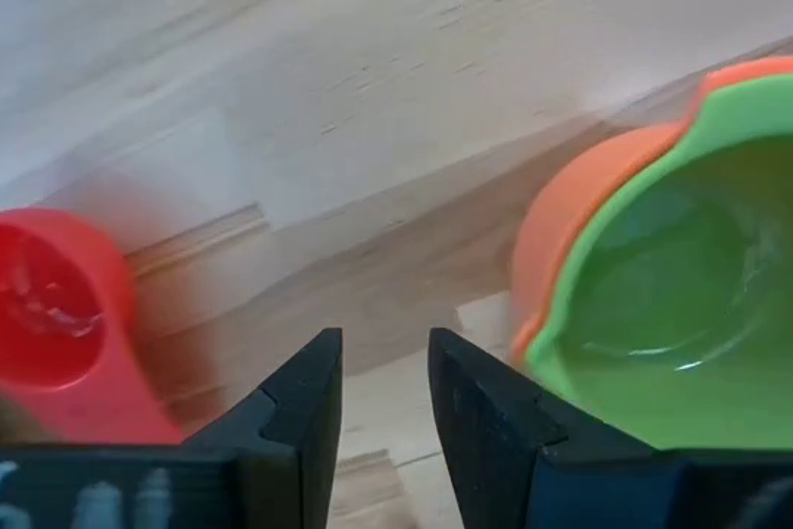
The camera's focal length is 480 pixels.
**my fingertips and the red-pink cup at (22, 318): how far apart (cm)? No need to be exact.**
13 centimetres.

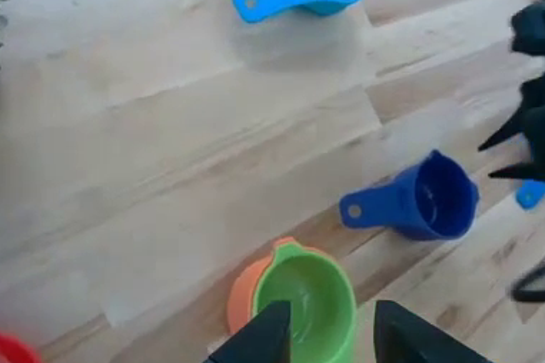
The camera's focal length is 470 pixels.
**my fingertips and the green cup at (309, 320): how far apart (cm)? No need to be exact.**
25 centimetres.

